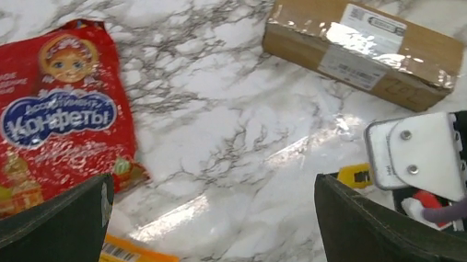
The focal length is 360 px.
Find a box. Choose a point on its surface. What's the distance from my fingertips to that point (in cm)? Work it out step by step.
Where the fingertips would meet: pixel (211, 182), depth ≈ 14.9 cm
Box: pixel (355, 44), depth ≈ 42.8 cm
Ahead = object depth - fingertip depth = 42.8 - 14.9 = 27.9 cm
Right of the fingertips ≈ 15.8 cm
Down from the fingertips ≈ -12.9 cm
Straight-line distance = sqrt(ahead^2 + right^2 + down^2) = sqrt(27.9^2 + 15.8^2 + (-12.9)^2) = 34.6 cm
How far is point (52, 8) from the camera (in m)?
0.524
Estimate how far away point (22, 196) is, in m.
0.402
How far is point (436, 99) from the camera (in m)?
0.439
